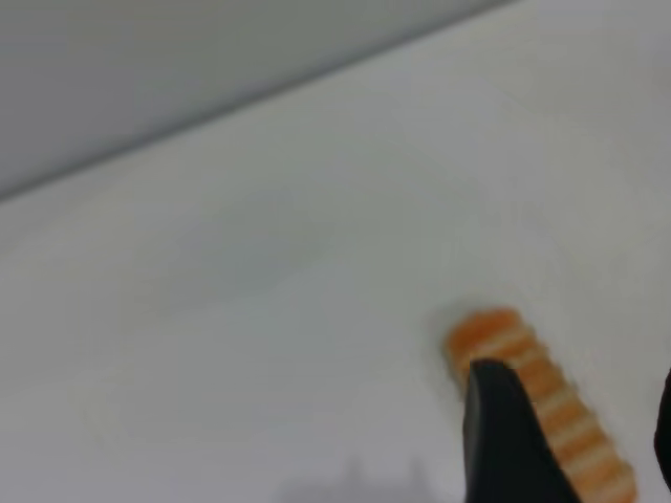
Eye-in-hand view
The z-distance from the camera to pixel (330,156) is 525 mm.
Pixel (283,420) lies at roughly 443 mm from the camera.
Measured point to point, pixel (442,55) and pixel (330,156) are 136 mm apart.
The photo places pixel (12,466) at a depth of 446 mm.
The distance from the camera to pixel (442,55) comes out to 556 mm.
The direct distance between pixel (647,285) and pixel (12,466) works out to 460 mm.
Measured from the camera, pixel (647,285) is 457 mm away.
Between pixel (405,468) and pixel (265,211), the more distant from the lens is pixel (265,211).
